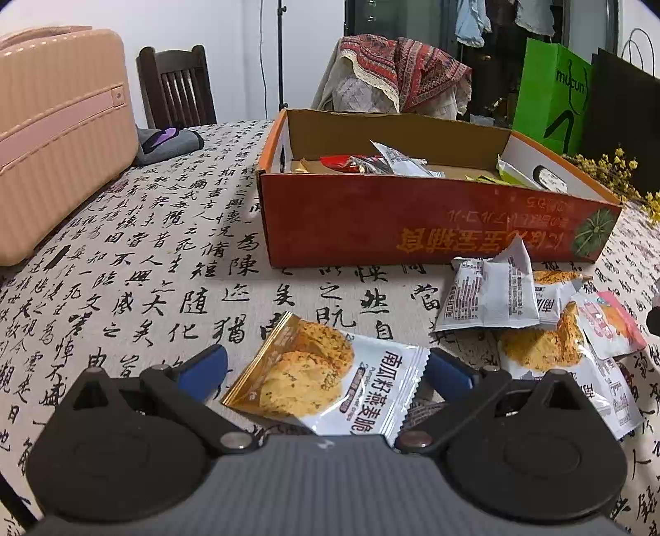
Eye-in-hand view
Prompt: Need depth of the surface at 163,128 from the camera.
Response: About 67.9 cm.

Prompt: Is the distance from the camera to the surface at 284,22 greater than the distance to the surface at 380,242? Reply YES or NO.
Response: YES.

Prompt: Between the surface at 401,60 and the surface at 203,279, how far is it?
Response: About 111.3 cm.

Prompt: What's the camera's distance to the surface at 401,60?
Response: About 90.6 cm.

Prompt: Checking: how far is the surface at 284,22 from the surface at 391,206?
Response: About 170.6 cm.

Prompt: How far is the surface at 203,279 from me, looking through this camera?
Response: About 20.2 cm.

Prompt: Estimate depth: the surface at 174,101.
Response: About 72.5 cm.

